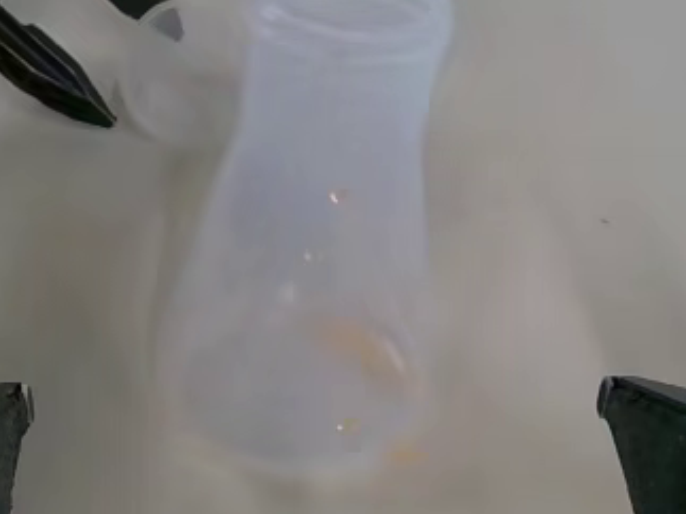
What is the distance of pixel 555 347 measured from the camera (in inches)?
10.70

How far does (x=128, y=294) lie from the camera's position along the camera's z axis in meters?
0.268

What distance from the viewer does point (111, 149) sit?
0.324 m

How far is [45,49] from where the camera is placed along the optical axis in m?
0.313

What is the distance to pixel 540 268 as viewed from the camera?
30.3 centimetres

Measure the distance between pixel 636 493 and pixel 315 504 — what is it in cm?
13.3

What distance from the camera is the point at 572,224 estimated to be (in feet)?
1.073

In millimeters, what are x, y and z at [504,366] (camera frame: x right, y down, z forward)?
(50, 34, 262)

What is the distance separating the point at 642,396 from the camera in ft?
0.312

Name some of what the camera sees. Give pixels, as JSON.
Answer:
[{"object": "bottle", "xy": [313, 245]}]

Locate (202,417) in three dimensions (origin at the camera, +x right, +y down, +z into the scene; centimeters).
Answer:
(-4.0, 4.6, 23.5)

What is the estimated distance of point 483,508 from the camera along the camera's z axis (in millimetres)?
220
